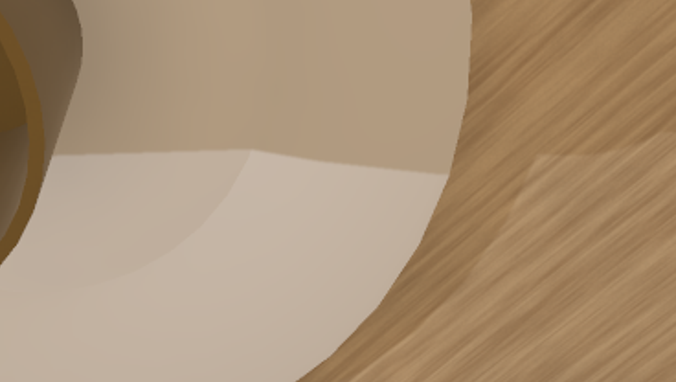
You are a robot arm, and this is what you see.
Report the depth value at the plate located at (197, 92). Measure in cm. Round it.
Depth: 25 cm.
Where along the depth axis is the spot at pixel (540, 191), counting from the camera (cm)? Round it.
It's about 27 cm away.
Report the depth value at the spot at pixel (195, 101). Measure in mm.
The spot at pixel (195, 101) sits about 253 mm away.
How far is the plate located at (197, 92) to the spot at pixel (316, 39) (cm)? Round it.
It comes to 4 cm.
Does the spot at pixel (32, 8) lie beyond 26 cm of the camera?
No
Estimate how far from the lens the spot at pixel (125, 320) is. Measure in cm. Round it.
Maybe 27 cm.
